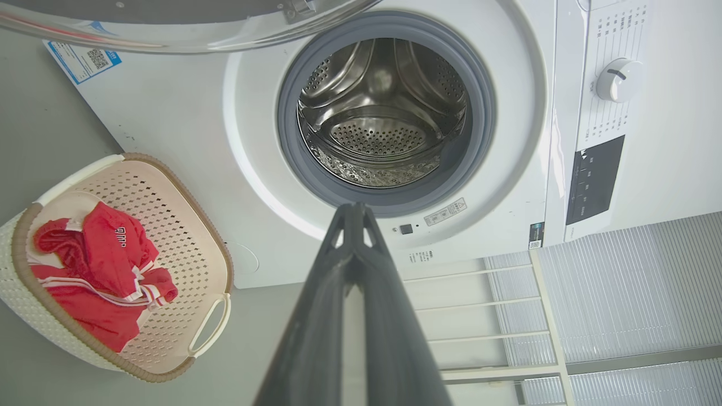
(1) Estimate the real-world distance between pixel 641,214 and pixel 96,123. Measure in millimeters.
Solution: I'd say 1031 millimeters.
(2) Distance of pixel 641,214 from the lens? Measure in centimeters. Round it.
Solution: About 52 centimeters.
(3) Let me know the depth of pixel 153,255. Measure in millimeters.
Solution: I'd say 513 millimeters.
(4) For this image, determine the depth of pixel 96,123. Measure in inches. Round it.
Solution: It's roughly 19 inches from the lens.
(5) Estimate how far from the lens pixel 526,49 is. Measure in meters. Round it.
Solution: Estimated at 0.36 meters.
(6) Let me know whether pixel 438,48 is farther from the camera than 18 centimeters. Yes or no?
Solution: yes
